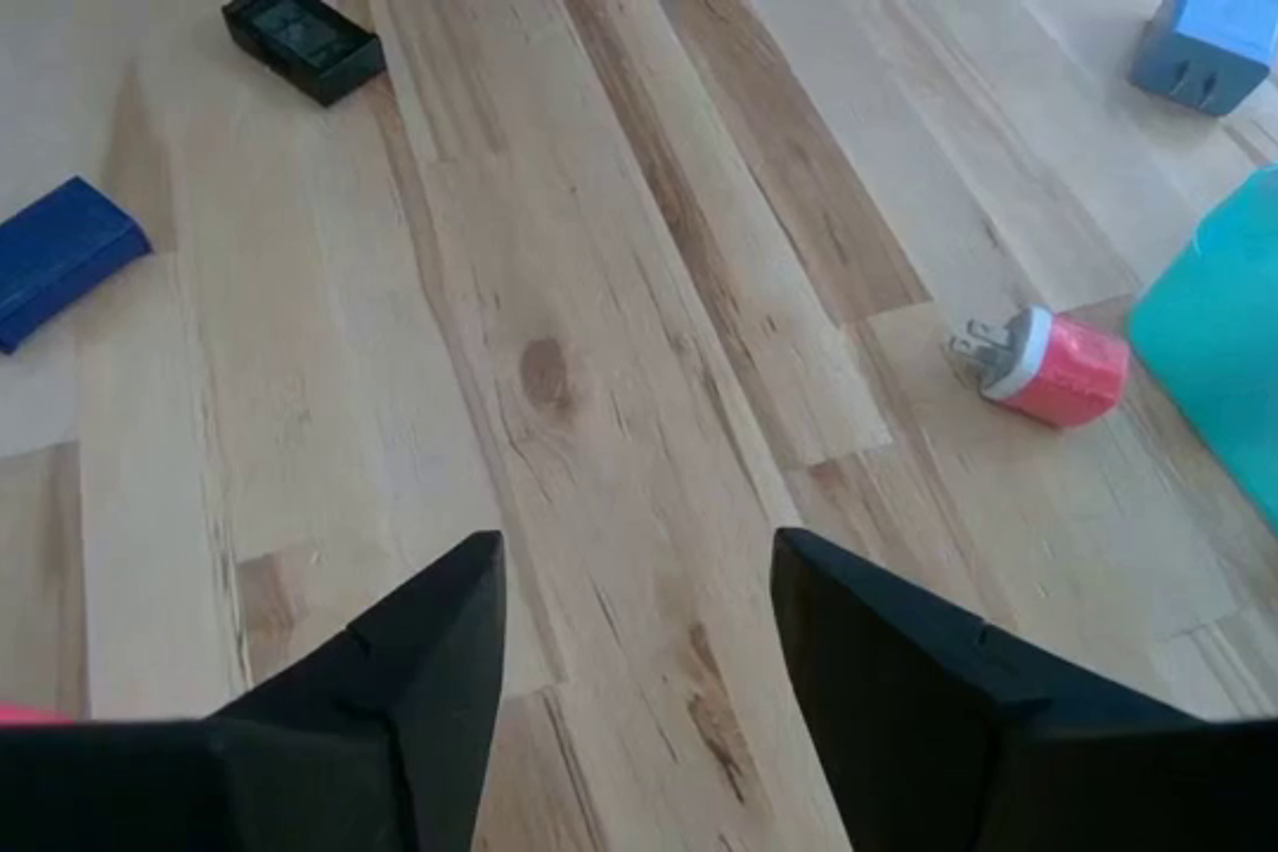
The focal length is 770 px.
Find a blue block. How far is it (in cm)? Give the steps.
Location: (39, 261)
Opposite edges: (8, 221), (70, 305)
Size in pixels = sqrt((70 - 8)**2 + (305 - 221)**2) = 104 px
Physical size ~ 3.6 cm
Depth = focal length * physical size / size in pixels = 770 * 3.6 / 104 = 26.7 cm
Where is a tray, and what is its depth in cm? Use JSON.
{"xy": [1253, 356], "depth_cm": 24.6}
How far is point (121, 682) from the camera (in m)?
0.219
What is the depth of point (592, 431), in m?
0.263
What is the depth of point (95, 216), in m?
0.271
